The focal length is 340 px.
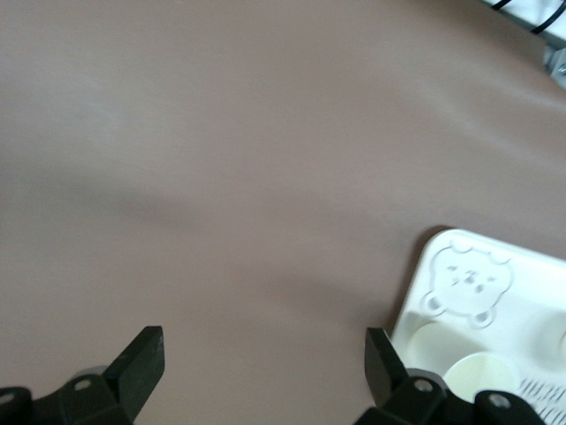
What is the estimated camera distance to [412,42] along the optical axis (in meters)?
0.345

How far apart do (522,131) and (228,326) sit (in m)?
0.380

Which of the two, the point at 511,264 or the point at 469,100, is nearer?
the point at 469,100

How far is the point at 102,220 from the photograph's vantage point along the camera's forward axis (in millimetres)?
337

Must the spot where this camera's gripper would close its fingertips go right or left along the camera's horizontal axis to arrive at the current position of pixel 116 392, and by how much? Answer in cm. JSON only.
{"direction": "left", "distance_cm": 4.6}

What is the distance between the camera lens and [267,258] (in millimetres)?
360

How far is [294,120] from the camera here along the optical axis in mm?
343

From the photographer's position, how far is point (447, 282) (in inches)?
15.00

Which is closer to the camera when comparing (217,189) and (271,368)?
(217,189)

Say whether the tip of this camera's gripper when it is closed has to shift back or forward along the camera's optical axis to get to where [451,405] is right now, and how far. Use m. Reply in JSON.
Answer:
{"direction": "back", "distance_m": 0.063}

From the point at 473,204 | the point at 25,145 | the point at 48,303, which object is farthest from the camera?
the point at 473,204

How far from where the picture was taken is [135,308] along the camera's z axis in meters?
0.352

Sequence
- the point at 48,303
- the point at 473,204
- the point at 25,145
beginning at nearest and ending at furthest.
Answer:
the point at 25,145, the point at 48,303, the point at 473,204

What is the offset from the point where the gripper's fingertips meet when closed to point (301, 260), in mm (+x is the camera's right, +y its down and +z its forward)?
(27, -15, 199)

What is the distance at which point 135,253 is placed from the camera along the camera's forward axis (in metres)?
0.345

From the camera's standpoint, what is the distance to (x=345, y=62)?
34.1 centimetres

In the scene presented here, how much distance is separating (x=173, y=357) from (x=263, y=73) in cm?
30.7

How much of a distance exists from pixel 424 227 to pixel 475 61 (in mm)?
181

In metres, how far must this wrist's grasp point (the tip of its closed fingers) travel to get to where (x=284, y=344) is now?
0.224

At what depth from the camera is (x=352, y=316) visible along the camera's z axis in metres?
0.378

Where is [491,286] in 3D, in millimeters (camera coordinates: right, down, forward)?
(234, 80, 387)

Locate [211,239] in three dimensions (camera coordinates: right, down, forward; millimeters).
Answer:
(-76, 24, 351)

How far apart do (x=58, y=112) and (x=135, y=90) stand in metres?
0.074

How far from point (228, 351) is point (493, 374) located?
26.1 cm

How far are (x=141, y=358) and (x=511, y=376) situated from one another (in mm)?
351

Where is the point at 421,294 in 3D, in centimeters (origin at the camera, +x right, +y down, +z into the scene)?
(15.1, 8.7, 37.9)
